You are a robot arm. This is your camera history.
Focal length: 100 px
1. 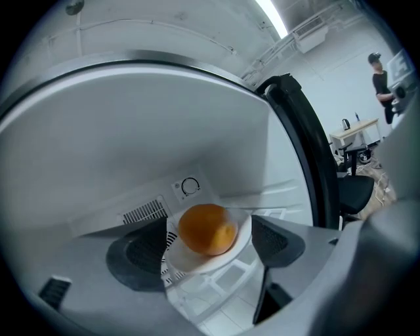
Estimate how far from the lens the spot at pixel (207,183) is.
26.0 cm

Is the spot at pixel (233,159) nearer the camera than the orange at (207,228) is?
nope

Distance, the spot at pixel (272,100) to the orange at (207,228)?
18.6 cm

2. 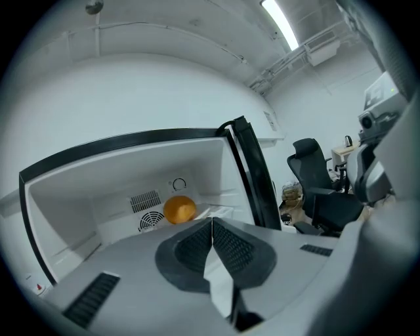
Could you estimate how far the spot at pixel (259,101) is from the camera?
205.9 cm

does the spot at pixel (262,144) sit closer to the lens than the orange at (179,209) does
nope

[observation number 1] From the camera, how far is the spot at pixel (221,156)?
19.9 cm

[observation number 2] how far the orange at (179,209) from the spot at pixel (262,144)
189.1 cm

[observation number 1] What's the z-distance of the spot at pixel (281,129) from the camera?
11.0 cm

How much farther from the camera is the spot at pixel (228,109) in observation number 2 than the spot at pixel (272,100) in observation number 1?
113.6 cm

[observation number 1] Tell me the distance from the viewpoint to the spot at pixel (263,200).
15.9 cm

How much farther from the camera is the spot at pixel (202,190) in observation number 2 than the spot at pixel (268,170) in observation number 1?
17.9 cm

